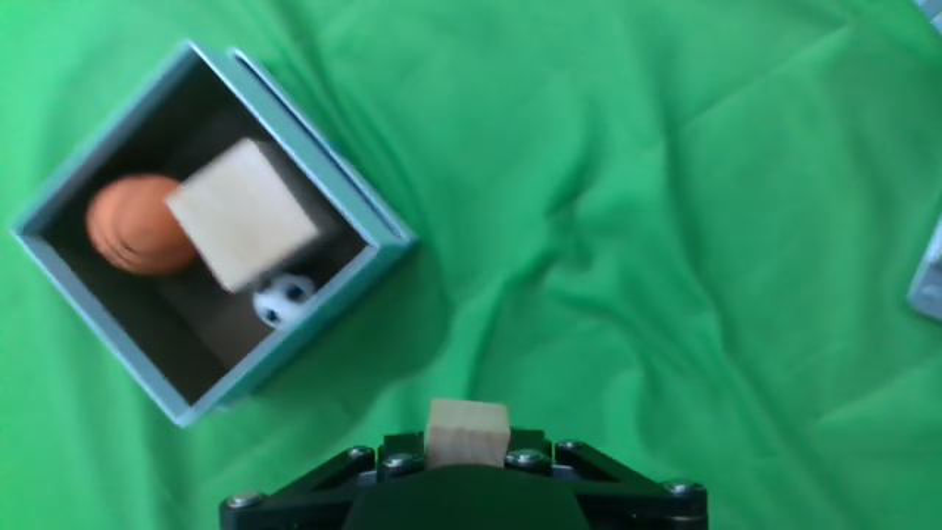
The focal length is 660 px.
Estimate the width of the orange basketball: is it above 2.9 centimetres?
Yes.

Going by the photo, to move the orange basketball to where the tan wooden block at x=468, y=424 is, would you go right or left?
Right.

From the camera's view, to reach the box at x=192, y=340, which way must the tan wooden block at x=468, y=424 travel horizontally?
Left.

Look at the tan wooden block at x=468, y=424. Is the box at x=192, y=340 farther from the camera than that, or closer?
Farther.

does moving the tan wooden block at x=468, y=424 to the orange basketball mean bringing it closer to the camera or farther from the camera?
Farther.

